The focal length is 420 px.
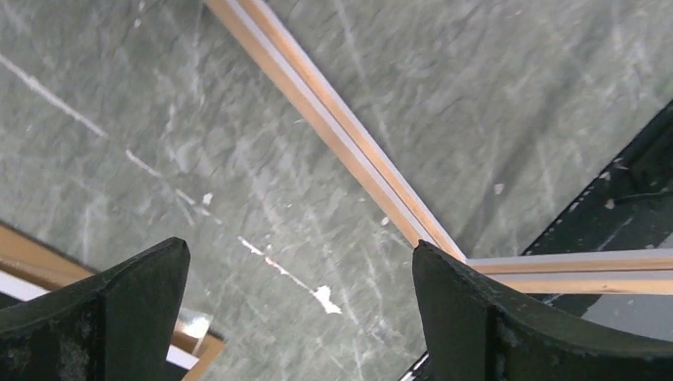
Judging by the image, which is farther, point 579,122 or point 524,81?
point 579,122

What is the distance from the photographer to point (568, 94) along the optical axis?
1.198 ft

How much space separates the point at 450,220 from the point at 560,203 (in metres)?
0.114

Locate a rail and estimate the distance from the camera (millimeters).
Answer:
(313, 106), 296 millimeters

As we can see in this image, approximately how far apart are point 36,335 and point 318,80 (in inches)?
9.93

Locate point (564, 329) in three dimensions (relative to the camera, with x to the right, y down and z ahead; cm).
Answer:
(3.9, 2.4, 7.3)

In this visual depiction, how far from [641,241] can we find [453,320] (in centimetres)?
43.9

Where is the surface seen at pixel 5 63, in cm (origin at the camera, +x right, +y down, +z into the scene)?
(-19.7, -7.5, 23.9)

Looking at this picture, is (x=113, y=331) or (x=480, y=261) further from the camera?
(x=480, y=261)

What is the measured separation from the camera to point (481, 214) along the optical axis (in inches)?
14.78

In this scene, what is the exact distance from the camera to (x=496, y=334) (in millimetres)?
81

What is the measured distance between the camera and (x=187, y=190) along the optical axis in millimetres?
293

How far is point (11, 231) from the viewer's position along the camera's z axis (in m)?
0.264

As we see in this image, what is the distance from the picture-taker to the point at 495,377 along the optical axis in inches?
3.20

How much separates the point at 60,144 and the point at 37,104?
2.7 cm

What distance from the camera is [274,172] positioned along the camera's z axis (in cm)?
30.9

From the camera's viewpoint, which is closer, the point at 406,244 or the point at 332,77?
the point at 332,77

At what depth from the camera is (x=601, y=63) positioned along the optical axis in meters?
0.366
